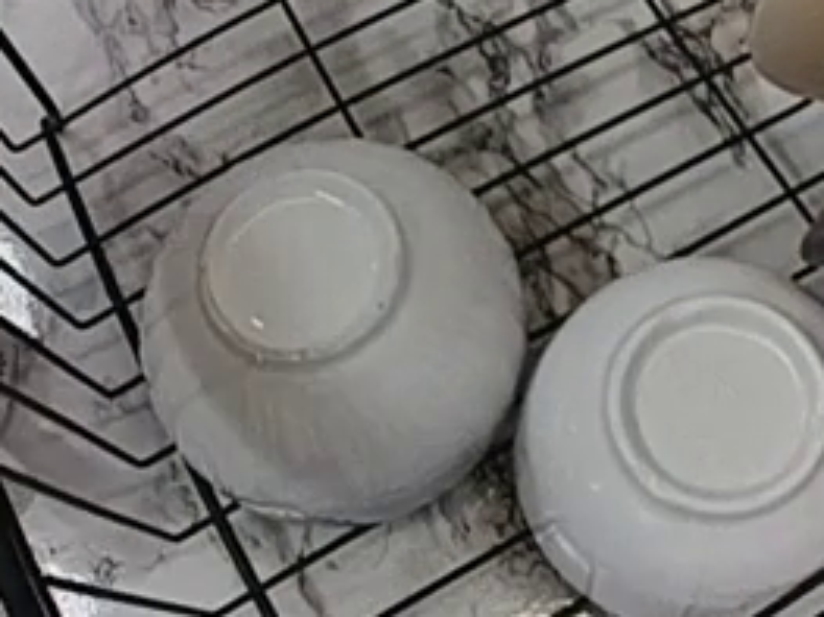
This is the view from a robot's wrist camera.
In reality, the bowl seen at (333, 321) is 10.5 cm wide.
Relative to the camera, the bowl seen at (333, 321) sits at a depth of 26.8 cm.
